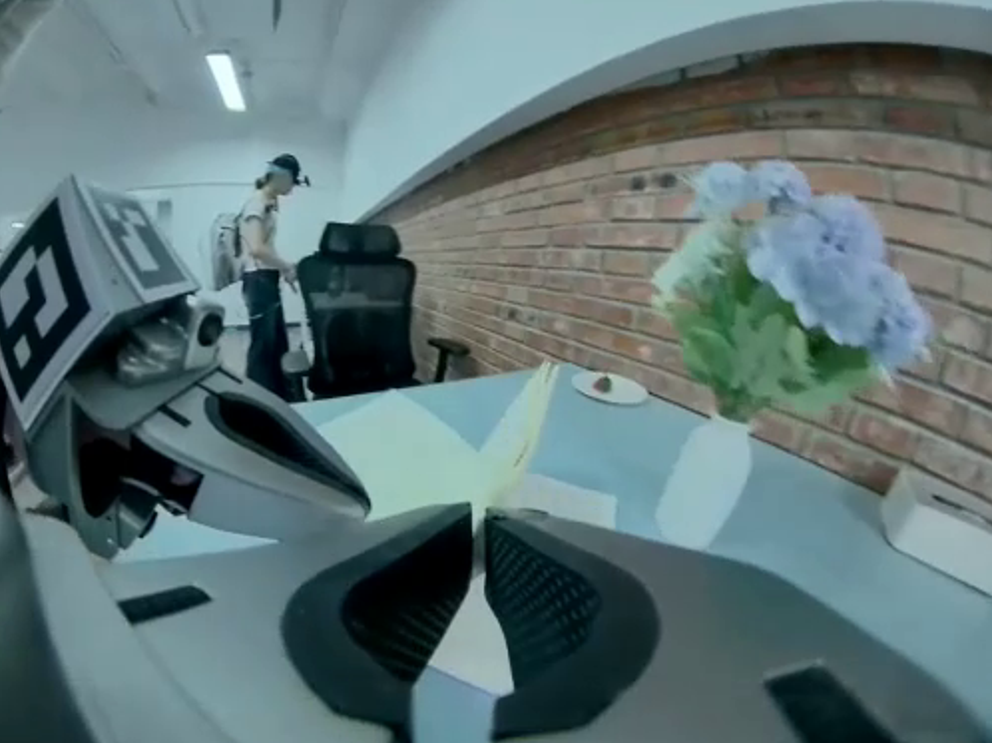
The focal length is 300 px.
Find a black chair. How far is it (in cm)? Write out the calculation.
Pixel: (359, 321)
Endpoints: (308, 311), (412, 309)
Span in pixels = √((412 - 308)² + (311 - 309)²) = 104 px
Actual span ≈ 42.9 cm
Distance = focal length × actual span / span in pixels = 300 × 42.9 / 104 = 123.8 cm
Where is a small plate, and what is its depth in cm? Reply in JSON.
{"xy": [610, 385], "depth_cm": 55.2}
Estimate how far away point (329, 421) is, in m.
0.398
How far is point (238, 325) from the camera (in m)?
3.311
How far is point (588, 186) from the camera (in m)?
0.647
